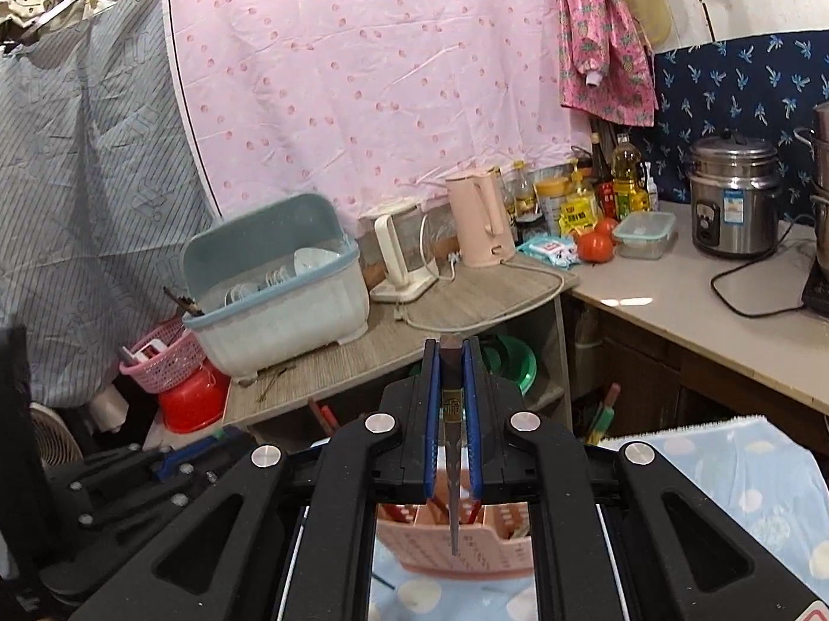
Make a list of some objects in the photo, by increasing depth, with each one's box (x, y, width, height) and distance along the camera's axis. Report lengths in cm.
1. pink plastic basket: [376, 469, 157, 110]; 26.7 cm
2. silver rice cooker: [687, 130, 95, 128]; 61.2 cm
3. pink plastic basket: [120, 317, 86, 76]; 67.4 cm
4. clear plastic container: [613, 212, 63, 48]; 81.0 cm
5. red tomato: [577, 231, 37, 32]; 87.1 cm
6. red tomato: [594, 218, 24, 24]; 90.9 cm
7. pink electric kettle: [445, 170, 71, 97]; 94.5 cm
8. cooking oil bottle: [610, 133, 33, 87]; 95.2 cm

